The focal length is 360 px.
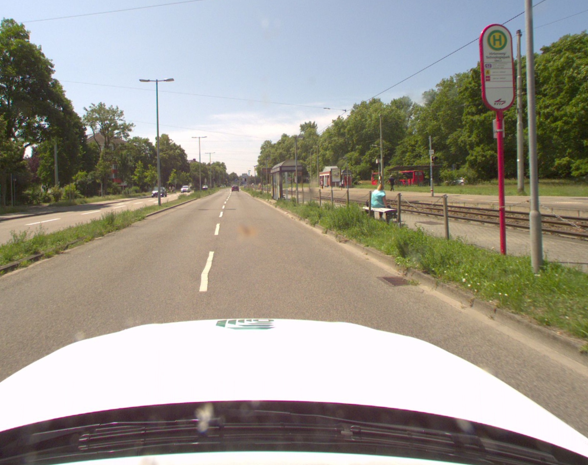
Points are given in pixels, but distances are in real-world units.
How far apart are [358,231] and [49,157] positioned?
177ft

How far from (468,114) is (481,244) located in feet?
149

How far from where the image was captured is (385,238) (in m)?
8.38

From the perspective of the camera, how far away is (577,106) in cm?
3259

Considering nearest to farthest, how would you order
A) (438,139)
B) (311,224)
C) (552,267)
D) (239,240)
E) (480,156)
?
(552,267)
(239,240)
(311,224)
(480,156)
(438,139)

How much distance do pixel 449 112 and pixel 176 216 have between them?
236ft

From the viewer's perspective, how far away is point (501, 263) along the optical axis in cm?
544

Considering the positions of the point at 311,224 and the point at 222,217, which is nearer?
the point at 311,224

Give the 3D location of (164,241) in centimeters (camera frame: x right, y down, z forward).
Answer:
(-353, 26, 930)

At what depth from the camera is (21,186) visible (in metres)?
31.9

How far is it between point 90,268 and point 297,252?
14.2 ft

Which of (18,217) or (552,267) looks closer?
(552,267)

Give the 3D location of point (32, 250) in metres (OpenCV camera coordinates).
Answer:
(-5.60, 0.42, 7.00)

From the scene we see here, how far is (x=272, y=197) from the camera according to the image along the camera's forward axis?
3071 cm

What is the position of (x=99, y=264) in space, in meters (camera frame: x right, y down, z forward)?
(-3.74, 0.63, 6.49)

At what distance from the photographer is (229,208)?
894 inches

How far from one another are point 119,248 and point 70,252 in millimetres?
1092

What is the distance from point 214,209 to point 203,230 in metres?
9.17

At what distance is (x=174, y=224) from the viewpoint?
13.3 m

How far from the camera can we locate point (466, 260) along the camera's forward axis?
594cm

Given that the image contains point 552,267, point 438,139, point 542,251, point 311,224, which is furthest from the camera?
point 438,139

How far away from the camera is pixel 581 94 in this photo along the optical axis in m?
32.6

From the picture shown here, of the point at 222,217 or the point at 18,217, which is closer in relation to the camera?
the point at 222,217
